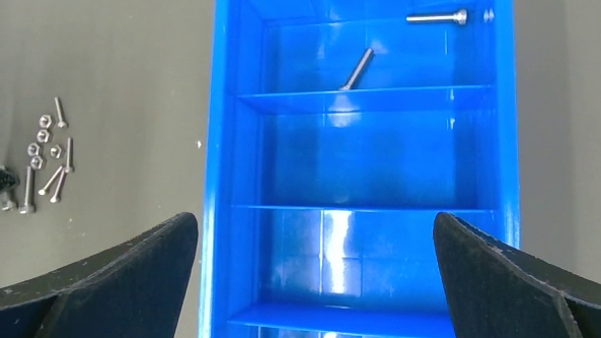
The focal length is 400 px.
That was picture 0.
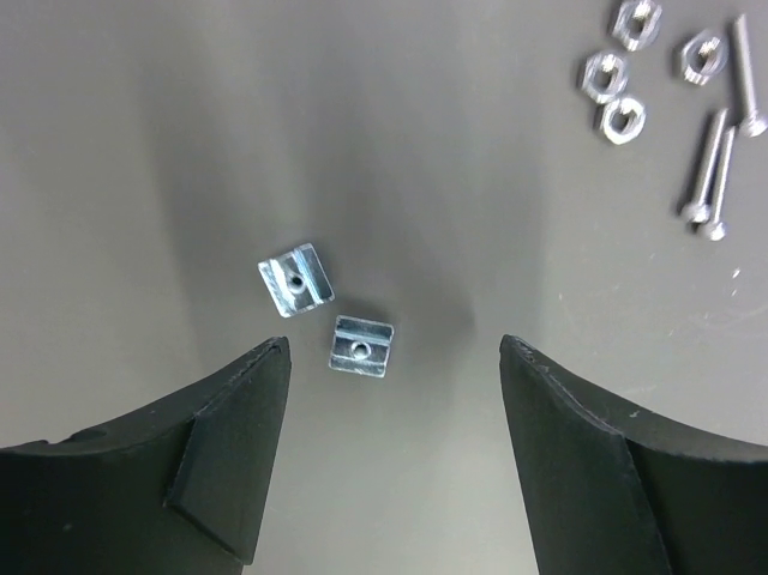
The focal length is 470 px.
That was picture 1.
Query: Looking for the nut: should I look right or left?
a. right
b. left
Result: a
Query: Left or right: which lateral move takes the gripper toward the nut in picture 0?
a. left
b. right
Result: a
